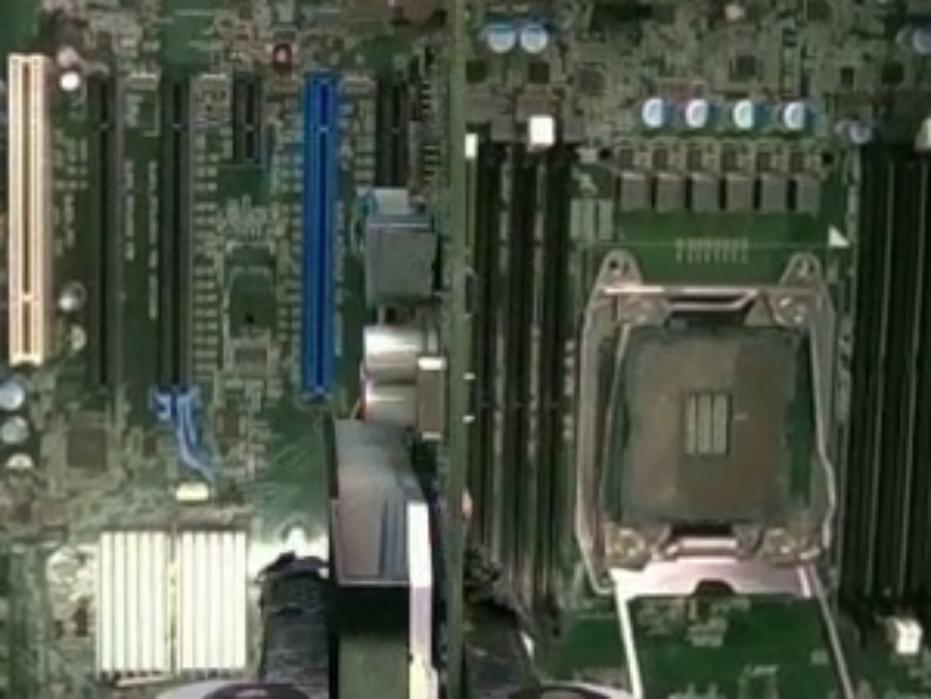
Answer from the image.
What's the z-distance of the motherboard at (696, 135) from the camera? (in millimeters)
356 mm.

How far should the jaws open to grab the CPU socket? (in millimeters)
77 mm.

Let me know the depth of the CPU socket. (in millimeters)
361 mm.

